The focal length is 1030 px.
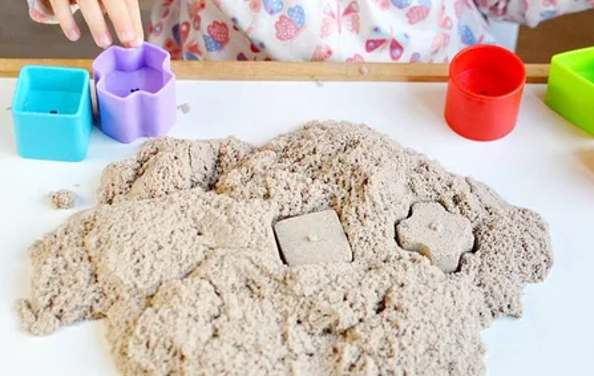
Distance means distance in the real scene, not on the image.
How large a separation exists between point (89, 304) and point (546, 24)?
98cm

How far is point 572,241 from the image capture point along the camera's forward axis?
76 centimetres

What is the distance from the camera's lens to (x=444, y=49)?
1.01 m

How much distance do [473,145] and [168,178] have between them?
0.25 meters

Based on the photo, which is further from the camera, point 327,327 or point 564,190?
point 564,190

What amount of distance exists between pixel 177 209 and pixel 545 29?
2.95 ft

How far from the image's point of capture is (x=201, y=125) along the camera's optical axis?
2.73ft

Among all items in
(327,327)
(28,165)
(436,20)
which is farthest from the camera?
(436,20)

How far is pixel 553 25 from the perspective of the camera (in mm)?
1483

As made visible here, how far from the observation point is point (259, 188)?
2.48 feet

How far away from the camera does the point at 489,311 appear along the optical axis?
709mm

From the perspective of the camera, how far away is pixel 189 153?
2.57ft

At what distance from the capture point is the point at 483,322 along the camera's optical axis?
0.70 m

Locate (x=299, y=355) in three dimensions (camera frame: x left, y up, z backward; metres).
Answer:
(0.00, -0.11, -0.66)

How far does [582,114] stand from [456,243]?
0.61 feet

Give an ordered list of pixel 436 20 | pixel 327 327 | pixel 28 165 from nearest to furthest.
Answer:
pixel 327 327, pixel 28 165, pixel 436 20

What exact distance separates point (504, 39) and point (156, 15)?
0.38 m

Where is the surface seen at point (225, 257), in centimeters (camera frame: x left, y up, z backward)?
(5, -5, -70)

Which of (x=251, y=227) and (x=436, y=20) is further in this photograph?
(x=436, y=20)

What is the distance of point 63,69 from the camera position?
81cm

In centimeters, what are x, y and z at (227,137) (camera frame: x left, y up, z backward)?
(5, 4, -82)

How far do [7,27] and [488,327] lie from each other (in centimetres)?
112
